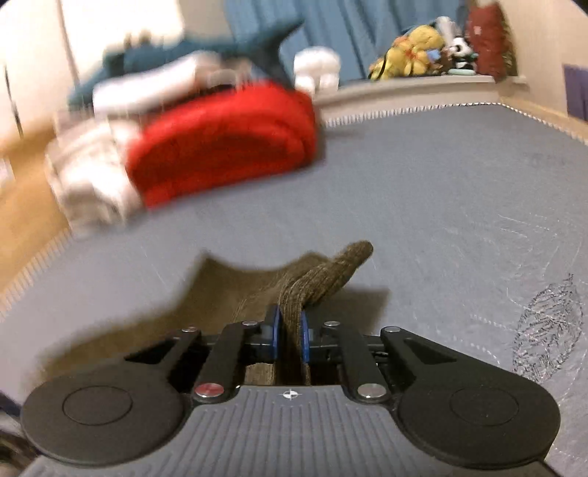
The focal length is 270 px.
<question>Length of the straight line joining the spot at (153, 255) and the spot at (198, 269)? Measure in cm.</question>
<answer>26.4 centimetres</answer>
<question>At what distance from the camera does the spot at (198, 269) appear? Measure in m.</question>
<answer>0.340 metres</answer>
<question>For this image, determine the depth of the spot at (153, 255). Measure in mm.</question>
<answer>536 millimetres</answer>
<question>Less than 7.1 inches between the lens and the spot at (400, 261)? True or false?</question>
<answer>False</answer>
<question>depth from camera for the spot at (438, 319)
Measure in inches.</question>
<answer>8.6 inches</answer>
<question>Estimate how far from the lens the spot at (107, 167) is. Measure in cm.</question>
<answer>76.4 centimetres</answer>
